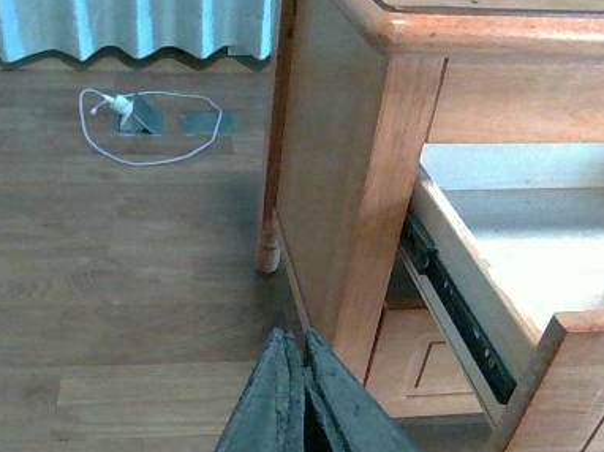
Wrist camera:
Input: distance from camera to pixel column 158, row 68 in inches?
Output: That's 64.0 inches.
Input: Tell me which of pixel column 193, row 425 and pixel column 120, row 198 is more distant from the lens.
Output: It would be pixel column 120, row 198.
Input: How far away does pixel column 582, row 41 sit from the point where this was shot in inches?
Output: It's roughly 16.1 inches from the lens.
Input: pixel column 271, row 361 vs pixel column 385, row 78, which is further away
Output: It's pixel column 385, row 78.
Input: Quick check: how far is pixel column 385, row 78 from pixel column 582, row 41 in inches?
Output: Roughly 4.8 inches.
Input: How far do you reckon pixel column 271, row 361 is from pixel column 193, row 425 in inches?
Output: Somewhere around 27.2 inches.
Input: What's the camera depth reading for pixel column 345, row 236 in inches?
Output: 19.6 inches from the camera.
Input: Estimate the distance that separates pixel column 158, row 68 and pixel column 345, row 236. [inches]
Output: roughly 50.1 inches
